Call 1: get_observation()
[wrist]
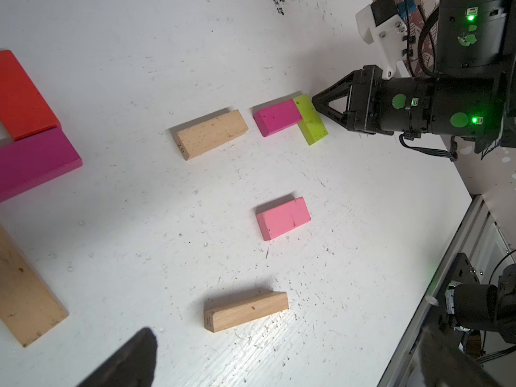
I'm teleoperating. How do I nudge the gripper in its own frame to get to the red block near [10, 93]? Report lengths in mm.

198mm to the left / 57mm up / 138mm forward

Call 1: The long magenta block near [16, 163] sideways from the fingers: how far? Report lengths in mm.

187mm to the left

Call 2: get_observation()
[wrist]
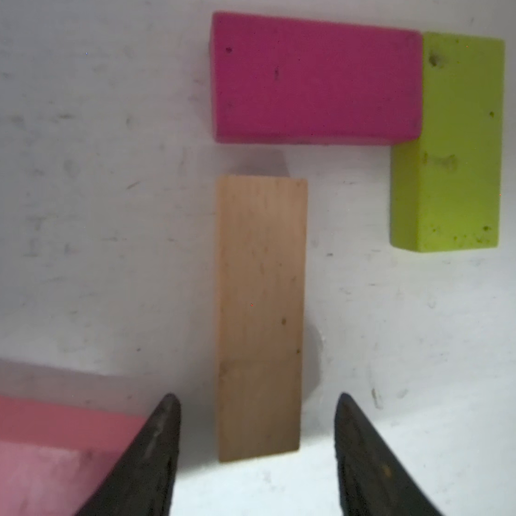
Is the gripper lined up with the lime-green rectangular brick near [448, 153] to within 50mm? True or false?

false

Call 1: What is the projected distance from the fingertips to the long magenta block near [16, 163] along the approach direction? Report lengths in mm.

110mm

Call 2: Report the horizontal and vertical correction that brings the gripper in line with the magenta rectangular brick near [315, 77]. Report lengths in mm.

16mm to the right / 85mm up

